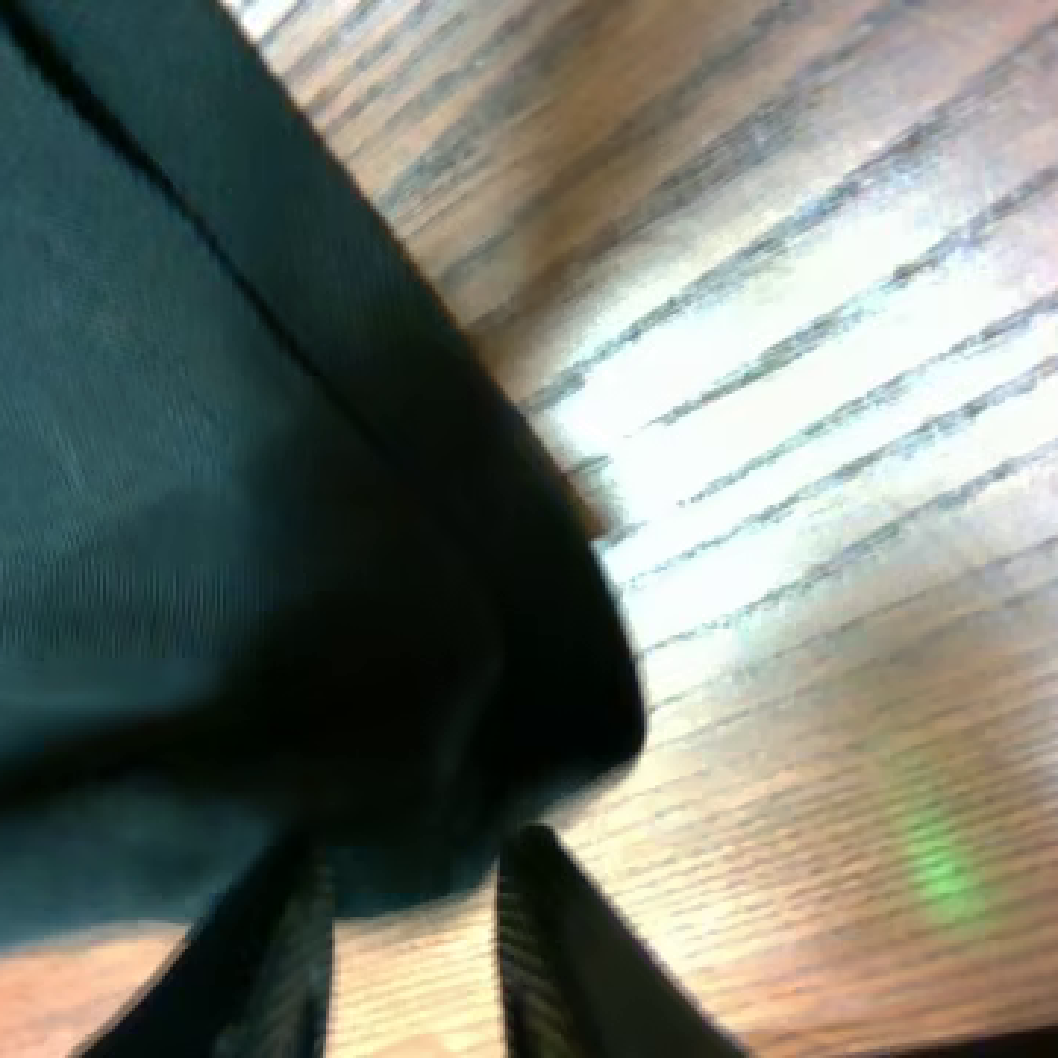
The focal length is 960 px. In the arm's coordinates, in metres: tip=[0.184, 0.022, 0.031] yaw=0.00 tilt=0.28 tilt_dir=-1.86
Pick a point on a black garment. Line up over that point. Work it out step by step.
Black garment: pixel (39, 571)
Going straight down, the gripper lands at: (436, 601)
Gap right in the picture ≈ -0.055 m
Gap up in the picture ≈ 0.000 m
Picture right, in the arm's axes = (cos(yaw), sin(yaw)) = (cos(0.00), sin(0.00)) = (1.000, 0.000)
Picture up, in the arm's axes = (-sin(yaw), cos(yaw)) = (0.000, 1.000)
Move = gap right * picture right + gap up * picture up = -0.055 * (1.000, 0.000) + 0.000 * (0.000, 1.000) = (-0.055, 0.000) m
Goal = tip + move = (0.184, 0.022) + (-0.055, 0.000) = (0.129, 0.022) m
Distance to move = sqrt((-0.055)^2 + 0.000^2) = 0.055 m
Lined up already (within 0.02 m)? 0.055 >= 0.02, so no
